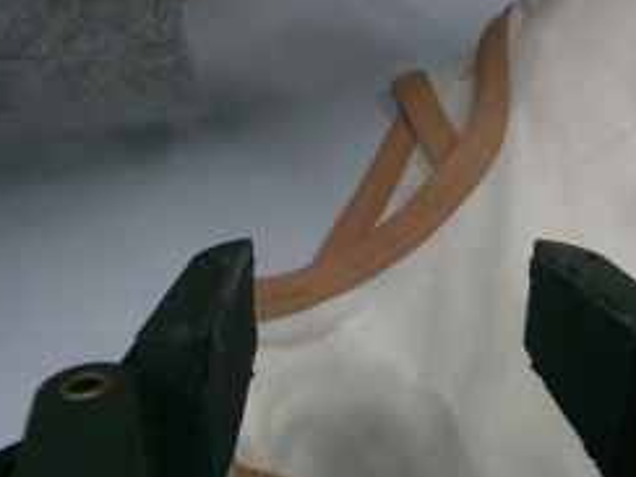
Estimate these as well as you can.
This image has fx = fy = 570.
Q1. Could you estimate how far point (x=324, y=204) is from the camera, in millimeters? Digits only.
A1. 180

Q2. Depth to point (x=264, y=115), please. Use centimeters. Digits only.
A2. 20.4

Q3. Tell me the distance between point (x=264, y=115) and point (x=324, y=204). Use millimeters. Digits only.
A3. 46

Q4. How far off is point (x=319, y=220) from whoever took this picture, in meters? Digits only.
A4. 0.177

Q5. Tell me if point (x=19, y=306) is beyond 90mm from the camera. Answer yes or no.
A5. yes

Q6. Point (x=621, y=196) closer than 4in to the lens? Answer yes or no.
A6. no

